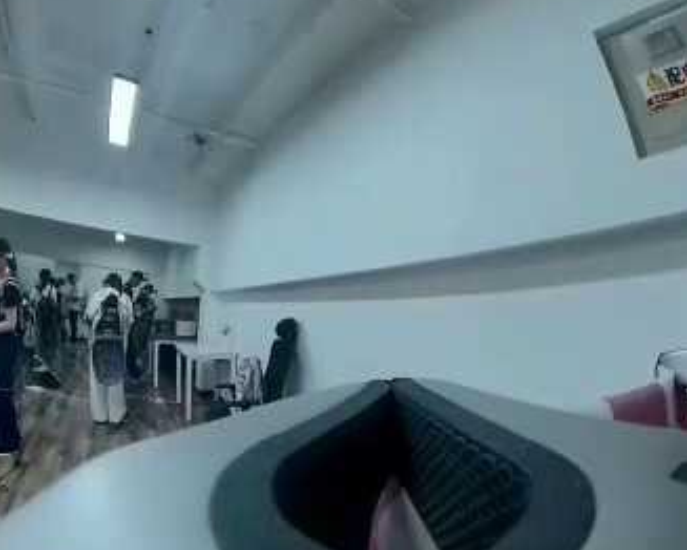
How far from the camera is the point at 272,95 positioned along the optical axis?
2601mm

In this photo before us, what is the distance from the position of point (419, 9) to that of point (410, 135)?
3.168 ft

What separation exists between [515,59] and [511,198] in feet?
2.166

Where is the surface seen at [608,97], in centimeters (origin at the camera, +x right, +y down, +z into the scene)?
(92.6, -60.8, 77.3)

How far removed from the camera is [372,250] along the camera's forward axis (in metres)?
1.701

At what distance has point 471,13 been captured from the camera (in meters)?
1.251

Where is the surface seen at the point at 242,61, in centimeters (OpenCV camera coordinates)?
(-95.2, -186.5, 240.8)

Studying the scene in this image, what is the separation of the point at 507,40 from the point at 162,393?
501.9cm

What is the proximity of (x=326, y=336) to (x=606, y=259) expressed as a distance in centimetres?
173.9

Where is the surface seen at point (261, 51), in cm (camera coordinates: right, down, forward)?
(-75.0, -187.5, 228.1)

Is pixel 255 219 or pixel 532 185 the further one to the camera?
pixel 255 219

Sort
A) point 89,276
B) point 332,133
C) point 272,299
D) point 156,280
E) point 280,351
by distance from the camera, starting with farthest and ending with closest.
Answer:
point 156,280 > point 89,276 > point 272,299 > point 280,351 > point 332,133

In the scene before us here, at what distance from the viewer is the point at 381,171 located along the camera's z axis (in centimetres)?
171.4

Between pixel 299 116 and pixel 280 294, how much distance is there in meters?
1.649

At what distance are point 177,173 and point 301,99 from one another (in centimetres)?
256.0

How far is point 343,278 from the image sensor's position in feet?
6.692

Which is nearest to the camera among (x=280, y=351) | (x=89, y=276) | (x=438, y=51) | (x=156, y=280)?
(x=438, y=51)

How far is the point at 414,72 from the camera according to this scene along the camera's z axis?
5.140ft

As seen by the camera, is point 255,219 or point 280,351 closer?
point 280,351

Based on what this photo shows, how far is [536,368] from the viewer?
109.0cm

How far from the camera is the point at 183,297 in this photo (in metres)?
5.074

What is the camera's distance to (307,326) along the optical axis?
242.5cm

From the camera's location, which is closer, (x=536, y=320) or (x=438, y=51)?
(x=536, y=320)
